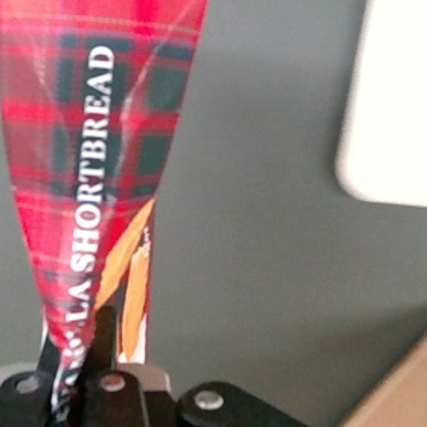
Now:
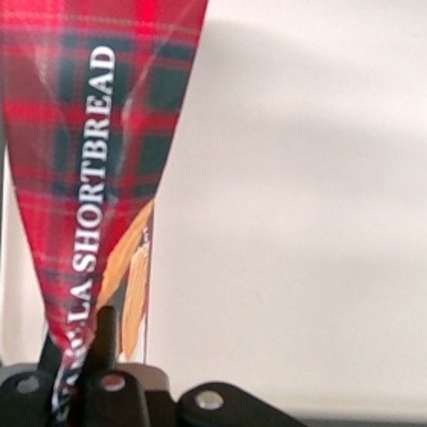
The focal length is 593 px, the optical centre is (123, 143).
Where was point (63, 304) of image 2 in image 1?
moved
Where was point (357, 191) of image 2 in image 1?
out of view
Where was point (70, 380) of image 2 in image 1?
on the gripper
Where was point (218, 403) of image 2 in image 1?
on the gripper
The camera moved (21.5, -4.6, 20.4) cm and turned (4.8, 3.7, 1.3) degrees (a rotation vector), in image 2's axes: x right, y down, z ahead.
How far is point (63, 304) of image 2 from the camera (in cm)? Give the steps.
Match in image 1: it moved, so can't triangulate
Depth by eye: about 11.3 cm
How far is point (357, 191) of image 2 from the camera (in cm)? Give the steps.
Match in image 1: out of view, so can't triangulate
Depth by eye: about 30.1 cm
